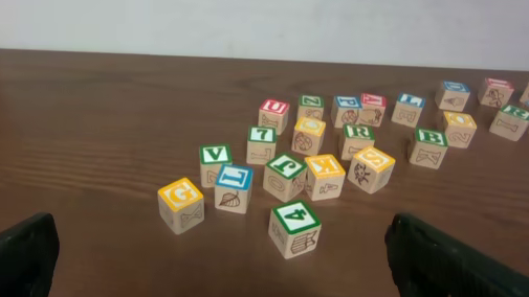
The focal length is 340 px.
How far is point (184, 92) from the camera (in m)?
0.509
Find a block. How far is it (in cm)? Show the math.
Location: (180, 197)
Edge pixels: (171, 183), (192, 226)
Size in pixels = √((192 − 171)² + (226 − 183)²) = 48 px
Physical size ≈ 4.1 cm
Distance = focal length × physical size ÷ size in pixels = 340 × 4.1 ÷ 48 = 29.0 cm
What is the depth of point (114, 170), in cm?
36.0
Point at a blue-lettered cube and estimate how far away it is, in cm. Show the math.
Location: (234, 179)
Edge pixels: (229, 210), (237, 166)
Size in pixels = √((237 − 229)² + (210 − 166)²) = 45 px
Physical size ≈ 4.1 cm
Distance = focal length × physical size ÷ size in pixels = 340 × 4.1 ÷ 45 = 31.0 cm
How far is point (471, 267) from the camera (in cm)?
6.4
